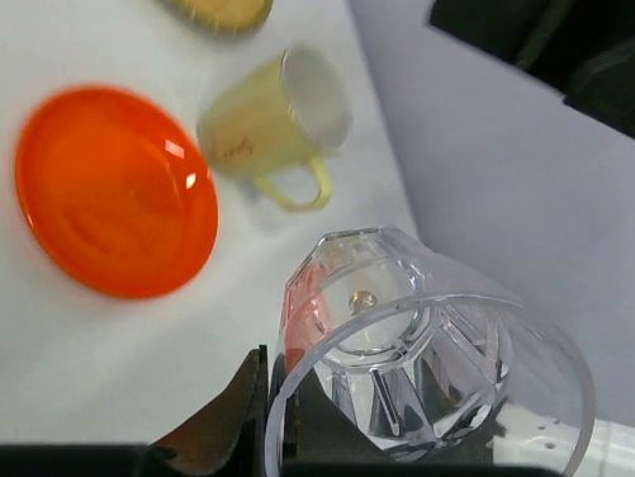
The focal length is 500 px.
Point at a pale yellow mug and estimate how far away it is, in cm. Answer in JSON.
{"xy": [285, 116], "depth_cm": 34.4}
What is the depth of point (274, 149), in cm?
37.2
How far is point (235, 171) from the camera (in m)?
0.415
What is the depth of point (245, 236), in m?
0.447
